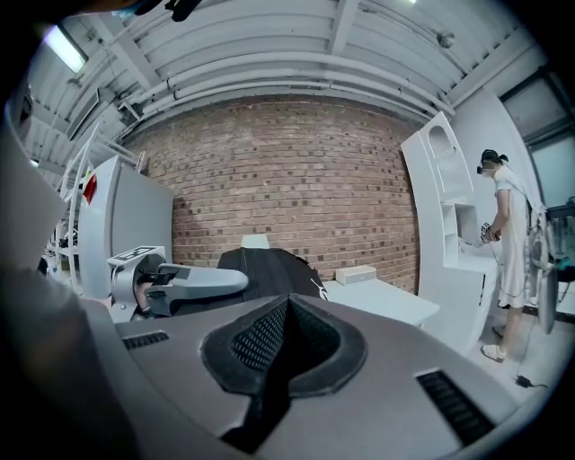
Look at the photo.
Operator: is the camera less than 1400 millimetres away from the surface at (298, 194)
A. No
B. Yes
Robot: B
Operator: is the camera less than 2000 millimetres away from the surface at (222, 235)
A. Yes
B. No
Robot: A
Operator: is the camera less than 550 millimetres away from the surface at (351, 172)
A. Yes
B. No
Robot: B
Operator: is the camera less than 3000 millimetres away from the surface at (328, 134)
A. Yes
B. No
Robot: A
Operator: is the camera less than 440 millimetres away from the surface at (331, 163)
A. Yes
B. No
Robot: B
